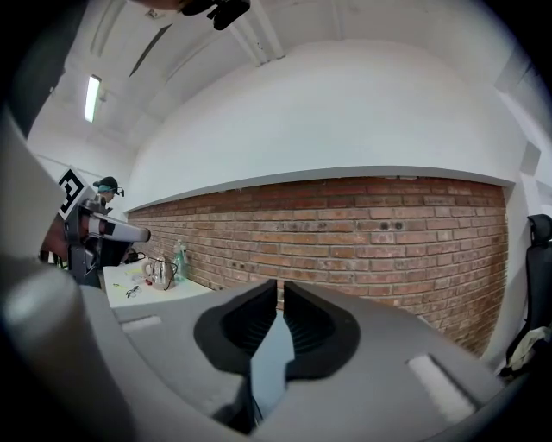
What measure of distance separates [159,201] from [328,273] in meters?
1.527

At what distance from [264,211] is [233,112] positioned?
0.762m

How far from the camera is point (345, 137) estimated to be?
1.531ft

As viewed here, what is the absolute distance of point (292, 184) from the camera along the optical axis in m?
0.662

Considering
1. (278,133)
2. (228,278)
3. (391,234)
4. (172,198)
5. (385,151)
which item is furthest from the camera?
(172,198)

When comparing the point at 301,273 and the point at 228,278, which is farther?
the point at 228,278

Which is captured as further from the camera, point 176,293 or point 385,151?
point 176,293

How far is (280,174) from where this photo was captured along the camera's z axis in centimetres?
55.7

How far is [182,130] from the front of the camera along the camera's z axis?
41.07 inches

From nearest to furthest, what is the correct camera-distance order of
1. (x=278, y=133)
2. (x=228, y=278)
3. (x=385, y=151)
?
(x=385, y=151), (x=278, y=133), (x=228, y=278)

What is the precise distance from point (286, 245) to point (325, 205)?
10.41 inches

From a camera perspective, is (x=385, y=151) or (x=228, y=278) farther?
(x=228, y=278)

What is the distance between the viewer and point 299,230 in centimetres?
61.4

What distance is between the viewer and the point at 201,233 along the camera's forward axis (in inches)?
33.54

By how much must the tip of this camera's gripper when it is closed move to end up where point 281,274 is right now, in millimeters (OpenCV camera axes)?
(21, 226, 502)

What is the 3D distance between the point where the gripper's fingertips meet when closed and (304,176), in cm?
52.7

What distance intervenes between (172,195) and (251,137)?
785 mm

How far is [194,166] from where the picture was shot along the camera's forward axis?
0.801 meters

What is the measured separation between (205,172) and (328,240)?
0.803 m

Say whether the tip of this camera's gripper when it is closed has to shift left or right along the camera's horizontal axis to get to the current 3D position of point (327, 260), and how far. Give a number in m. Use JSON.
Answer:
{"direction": "right", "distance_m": 0.224}

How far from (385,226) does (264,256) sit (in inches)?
23.26

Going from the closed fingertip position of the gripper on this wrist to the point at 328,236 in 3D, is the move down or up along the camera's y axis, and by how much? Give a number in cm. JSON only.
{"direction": "down", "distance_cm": 3.6}

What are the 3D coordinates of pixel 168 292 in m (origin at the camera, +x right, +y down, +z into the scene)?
(-0.658, 0.449, 0.580)

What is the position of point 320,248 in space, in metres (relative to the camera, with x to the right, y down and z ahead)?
(0.188, 0.140, 0.567)

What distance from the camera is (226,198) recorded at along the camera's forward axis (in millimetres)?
810

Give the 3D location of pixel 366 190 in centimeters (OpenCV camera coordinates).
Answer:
(40.2, -12.4, 53.1)

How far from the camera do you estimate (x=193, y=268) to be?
836 millimetres
